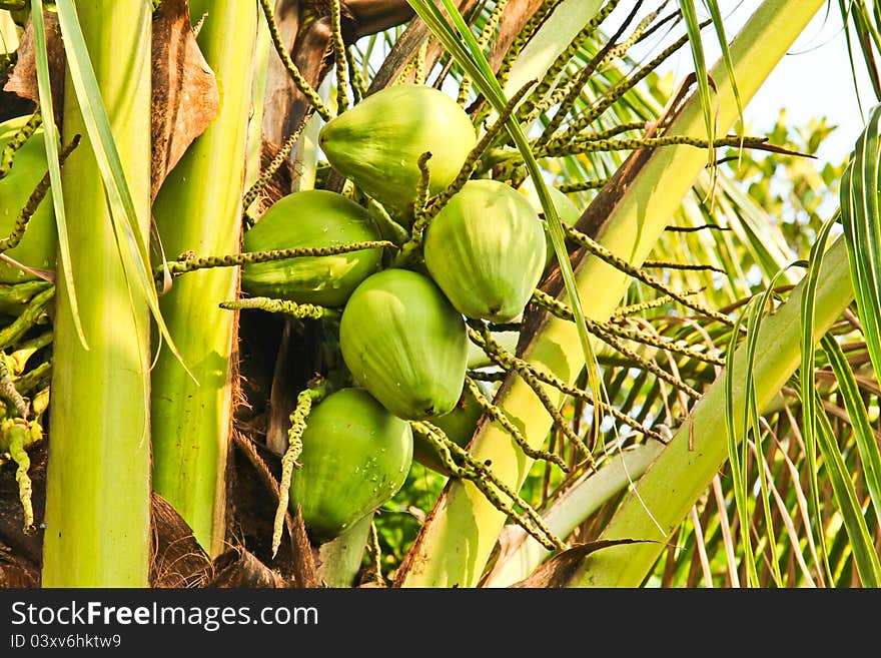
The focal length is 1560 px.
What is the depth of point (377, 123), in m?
2.11
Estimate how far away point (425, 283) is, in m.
2.11
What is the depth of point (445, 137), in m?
2.11
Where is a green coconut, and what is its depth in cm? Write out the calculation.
Location: (398, 142)
Edge pixels: (326, 154), (473, 128)
Size in the image = sqrt((473 - 326)**2 + (154 - 128)**2) = 149 px
Actual size ~ 20.2 cm
Depth = focal length * actual size / size in the image = 1560 * 20.2 / 149 = 211.5 cm
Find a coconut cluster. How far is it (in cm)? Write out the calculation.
Location: (394, 300)
Edge pixels: (342, 529), (430, 88)
Size in the image = sqrt((430 - 342)**2 + (529 - 88)**2) = 450 px
Actual size ~ 60.9 cm
Depth = focal length * actual size / size in the image = 1560 * 60.9 / 450 = 211.1 cm
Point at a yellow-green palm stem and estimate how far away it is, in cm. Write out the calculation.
Location: (712, 437)
Edge pixels: (595, 584), (844, 244)
Size in the image = sqrt((844 - 595)**2 + (584 - 244)**2) = 421 px
Actual size ~ 62.8 cm
Depth = focal length * actual size / size in the image = 1560 * 62.8 / 421 = 232.7 cm
